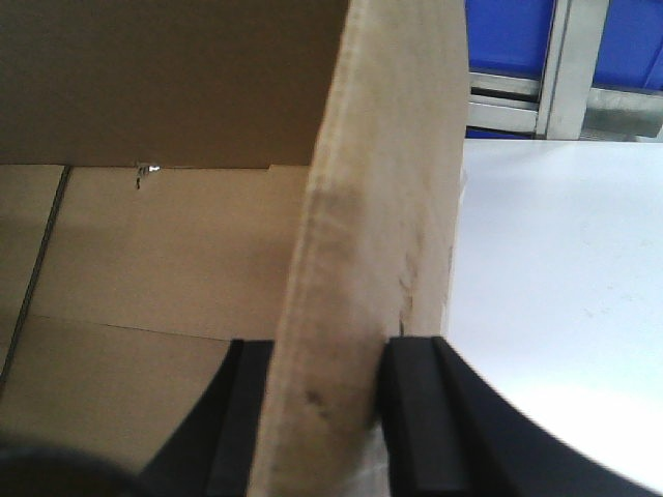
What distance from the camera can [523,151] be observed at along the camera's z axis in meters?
0.74

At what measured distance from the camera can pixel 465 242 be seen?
0.62 meters

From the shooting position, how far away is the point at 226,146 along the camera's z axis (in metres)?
0.35

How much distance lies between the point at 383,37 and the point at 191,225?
0.32 metres

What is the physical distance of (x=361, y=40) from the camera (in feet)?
0.29

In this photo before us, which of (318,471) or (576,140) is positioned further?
(576,140)

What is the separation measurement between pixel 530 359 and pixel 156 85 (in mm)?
405

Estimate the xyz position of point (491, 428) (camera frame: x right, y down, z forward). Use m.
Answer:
(0.023, 0.028, 0.073)

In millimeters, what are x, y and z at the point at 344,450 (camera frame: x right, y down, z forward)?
(2, 35, 82)

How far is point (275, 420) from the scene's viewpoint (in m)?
0.07

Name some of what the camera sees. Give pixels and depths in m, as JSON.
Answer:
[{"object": "table", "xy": [559, 291], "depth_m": 0.545}, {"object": "box", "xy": [383, 155], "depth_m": 0.097}]

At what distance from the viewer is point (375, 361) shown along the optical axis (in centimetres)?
9.5

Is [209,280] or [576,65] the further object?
[576,65]

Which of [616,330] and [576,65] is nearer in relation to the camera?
[616,330]

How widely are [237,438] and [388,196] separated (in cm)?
5.2

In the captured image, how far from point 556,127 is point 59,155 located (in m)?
0.63

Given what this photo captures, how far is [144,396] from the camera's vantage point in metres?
0.35

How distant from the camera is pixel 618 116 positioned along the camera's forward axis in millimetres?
733
